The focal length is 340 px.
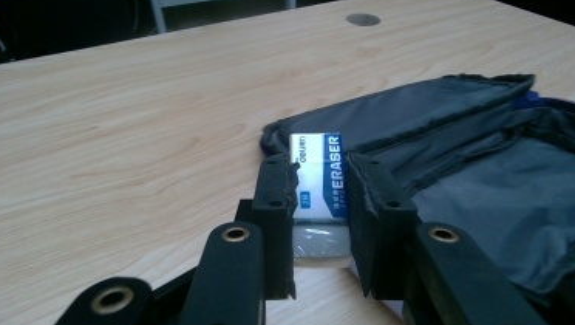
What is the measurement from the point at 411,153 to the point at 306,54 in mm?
217

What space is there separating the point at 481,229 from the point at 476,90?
117 mm

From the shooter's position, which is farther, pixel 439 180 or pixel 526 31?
pixel 526 31

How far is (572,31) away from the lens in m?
0.464

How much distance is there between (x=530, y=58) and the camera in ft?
1.321

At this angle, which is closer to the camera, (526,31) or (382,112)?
(382,112)

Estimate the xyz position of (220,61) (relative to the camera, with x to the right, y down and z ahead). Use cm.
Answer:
(-7.8, -11.7, 38.7)

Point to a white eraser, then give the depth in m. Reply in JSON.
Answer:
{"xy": [317, 180], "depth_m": 0.100}

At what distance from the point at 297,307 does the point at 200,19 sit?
180.8 cm

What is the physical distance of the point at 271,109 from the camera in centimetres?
31.8

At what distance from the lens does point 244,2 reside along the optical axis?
1.856 meters

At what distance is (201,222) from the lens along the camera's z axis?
0.729 feet

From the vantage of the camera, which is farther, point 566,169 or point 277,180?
point 566,169

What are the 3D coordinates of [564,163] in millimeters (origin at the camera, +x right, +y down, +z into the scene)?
(208, 1, 250)

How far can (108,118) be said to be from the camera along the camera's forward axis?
30.4 cm

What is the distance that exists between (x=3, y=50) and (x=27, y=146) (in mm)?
1332

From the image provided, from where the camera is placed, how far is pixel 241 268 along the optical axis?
6.1 centimetres

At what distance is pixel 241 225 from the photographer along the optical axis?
2.92 inches
